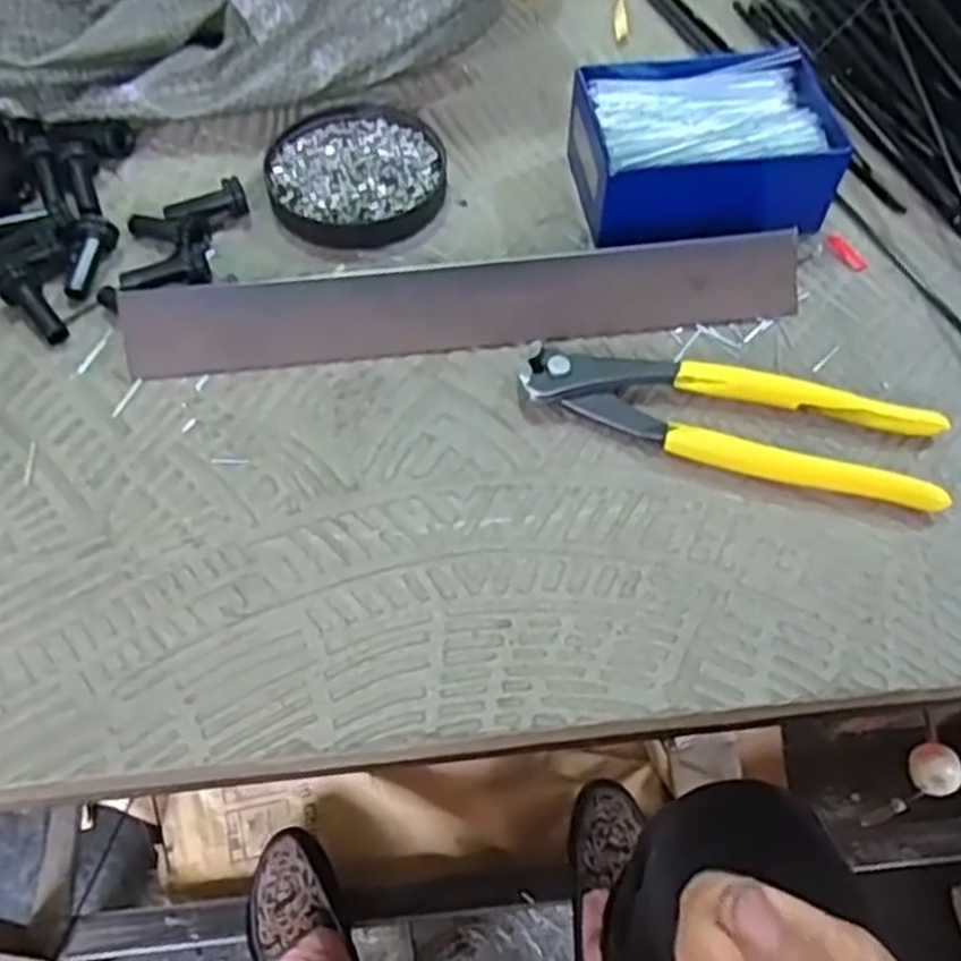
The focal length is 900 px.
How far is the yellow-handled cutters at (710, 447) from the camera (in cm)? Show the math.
Edges: (533, 356), (935, 436)
Physical size ≈ 16.3 cm
Apparent size = √((935 − 533)² + (436 − 356)²) = 410 px
Distance = focal length × physical size ÷ apparent size = 900 × 16.3 ÷ 410 = 35.8 cm
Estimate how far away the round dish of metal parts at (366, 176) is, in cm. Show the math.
Edges: (264, 175), (446, 175)
Physical size ≈ 8.7 cm
Apparent size = 446 − 264 = 182 px
Distance = focal length × physical size ÷ apparent size = 900 × 8.7 ÷ 182 = 43.0 cm
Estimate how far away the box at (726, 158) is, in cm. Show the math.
Edges: (568, 160), (849, 141)
Physical size ≈ 13.0 cm
Apparent size = √((849 − 568)² + (160 − 141)²) = 282 px
Distance = focal length × physical size ÷ apparent size = 900 × 13.0 ÷ 282 = 41.5 cm
